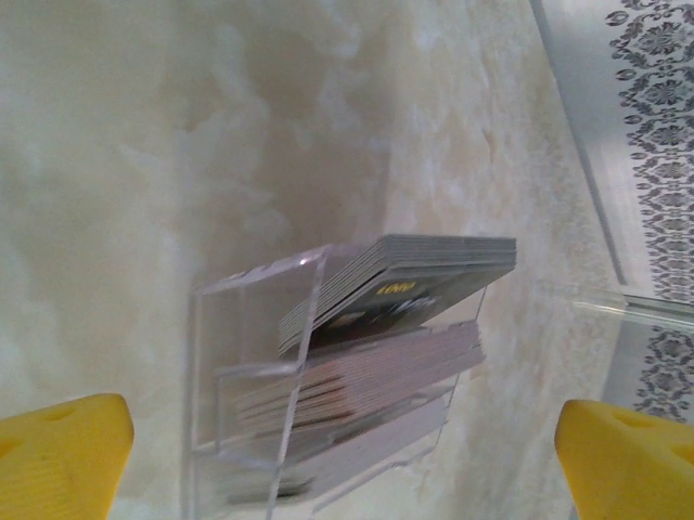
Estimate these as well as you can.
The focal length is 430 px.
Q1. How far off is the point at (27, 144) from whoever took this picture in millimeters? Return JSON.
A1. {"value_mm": 112}

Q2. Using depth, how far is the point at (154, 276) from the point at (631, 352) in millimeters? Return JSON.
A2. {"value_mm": 865}

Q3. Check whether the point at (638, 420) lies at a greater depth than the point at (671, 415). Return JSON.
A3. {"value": false}

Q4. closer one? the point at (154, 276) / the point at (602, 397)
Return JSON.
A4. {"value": "point at (154, 276)"}

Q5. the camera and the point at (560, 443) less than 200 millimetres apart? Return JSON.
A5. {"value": true}

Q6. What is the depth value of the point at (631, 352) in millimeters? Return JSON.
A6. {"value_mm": 758}

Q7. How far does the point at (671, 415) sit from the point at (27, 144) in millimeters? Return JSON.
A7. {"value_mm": 896}

